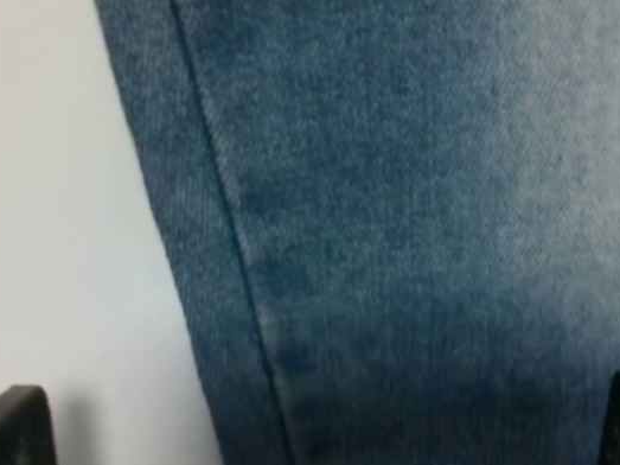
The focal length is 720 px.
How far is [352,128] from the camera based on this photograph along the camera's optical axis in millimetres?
136

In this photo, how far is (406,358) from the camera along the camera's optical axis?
0.496ft

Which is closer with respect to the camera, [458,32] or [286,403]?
[458,32]

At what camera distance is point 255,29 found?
12.9cm

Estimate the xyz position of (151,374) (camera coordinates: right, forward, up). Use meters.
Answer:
(-0.033, 0.152, -0.030)

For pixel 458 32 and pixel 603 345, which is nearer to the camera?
pixel 458 32

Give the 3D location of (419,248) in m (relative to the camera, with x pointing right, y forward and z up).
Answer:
(0.022, 0.144, -0.003)

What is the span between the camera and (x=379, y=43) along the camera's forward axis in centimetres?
13.1

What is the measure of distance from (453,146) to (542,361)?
0.05 metres

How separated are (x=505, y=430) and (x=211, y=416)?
64 mm

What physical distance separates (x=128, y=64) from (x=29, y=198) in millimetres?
33

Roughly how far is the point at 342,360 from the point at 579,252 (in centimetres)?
5.2

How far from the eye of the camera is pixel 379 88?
0.440 feet

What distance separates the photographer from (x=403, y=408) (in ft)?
0.51

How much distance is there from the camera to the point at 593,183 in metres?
0.14

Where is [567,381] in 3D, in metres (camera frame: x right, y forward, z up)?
(0.055, 0.154, -0.032)

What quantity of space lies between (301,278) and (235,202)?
0.80 inches

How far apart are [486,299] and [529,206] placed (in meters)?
0.02

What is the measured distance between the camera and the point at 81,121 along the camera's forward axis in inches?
5.29

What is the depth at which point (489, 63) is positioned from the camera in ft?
0.44
